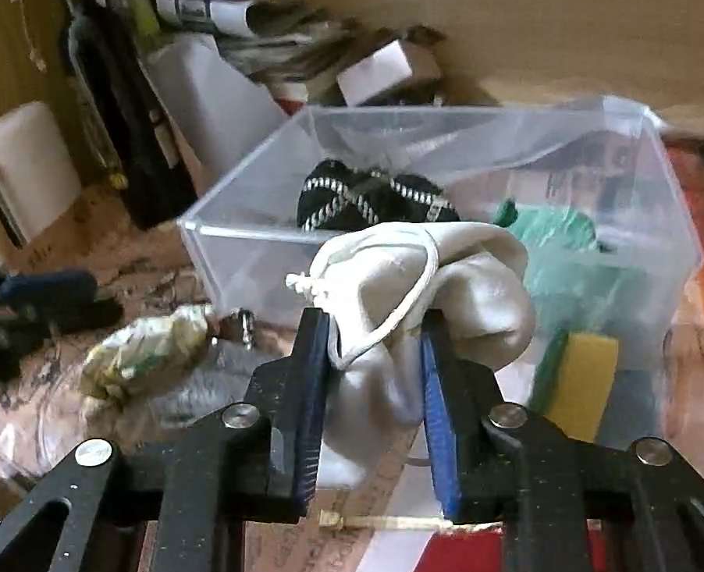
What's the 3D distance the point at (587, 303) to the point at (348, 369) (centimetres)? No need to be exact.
13 centimeters
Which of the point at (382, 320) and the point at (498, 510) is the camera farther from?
the point at (382, 320)
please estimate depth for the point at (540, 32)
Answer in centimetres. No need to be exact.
35 centimeters
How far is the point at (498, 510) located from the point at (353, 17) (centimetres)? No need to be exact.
47 centimeters
